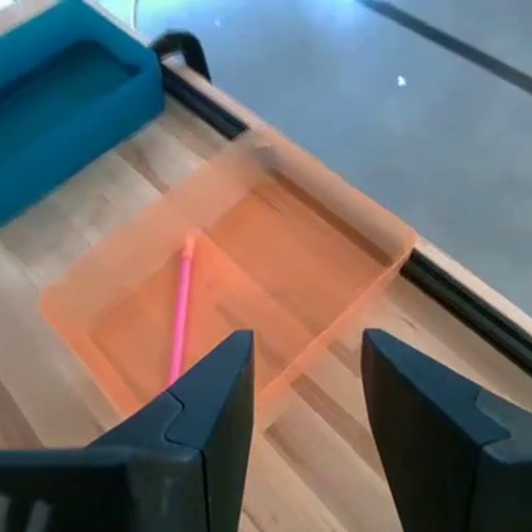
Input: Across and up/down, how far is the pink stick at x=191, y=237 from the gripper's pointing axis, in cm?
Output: Go 8.7cm to the left and 8.2cm down.
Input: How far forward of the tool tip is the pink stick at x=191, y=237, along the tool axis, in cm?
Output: 35.3cm from the fingertips.
